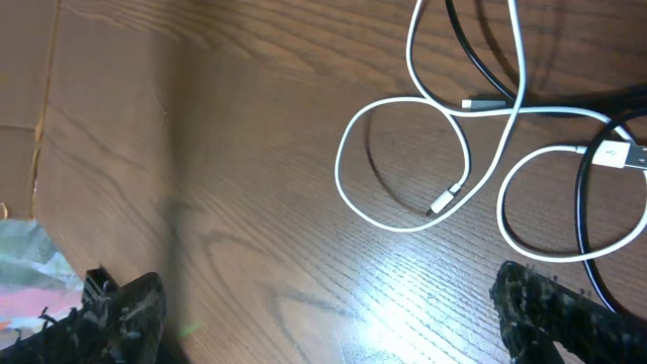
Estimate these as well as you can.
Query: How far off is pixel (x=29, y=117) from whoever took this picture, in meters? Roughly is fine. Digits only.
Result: 0.69
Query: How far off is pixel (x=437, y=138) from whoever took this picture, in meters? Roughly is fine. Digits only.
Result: 0.24
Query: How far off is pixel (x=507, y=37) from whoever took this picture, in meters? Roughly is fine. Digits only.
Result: 0.21
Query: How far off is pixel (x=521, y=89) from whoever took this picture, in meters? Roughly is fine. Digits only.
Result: 0.19
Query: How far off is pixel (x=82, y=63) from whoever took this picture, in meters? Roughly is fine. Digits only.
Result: 0.59
